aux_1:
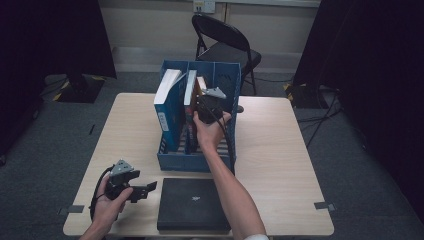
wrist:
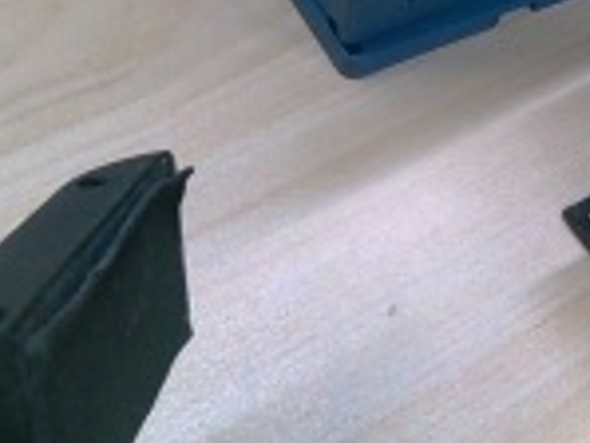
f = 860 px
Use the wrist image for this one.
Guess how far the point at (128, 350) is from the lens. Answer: The distance between the lens and the point at (128, 350) is 0.086 m.
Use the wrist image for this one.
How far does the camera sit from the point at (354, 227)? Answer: The point at (354, 227) sits 0.165 m from the camera.
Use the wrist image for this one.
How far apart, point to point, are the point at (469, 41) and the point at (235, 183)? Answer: The Euclidean distance from the point at (469, 41) to the point at (235, 183) measures 0.063 m.
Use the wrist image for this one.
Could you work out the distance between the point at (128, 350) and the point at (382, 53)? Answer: The point at (128, 350) and the point at (382, 53) are 0.108 m apart.
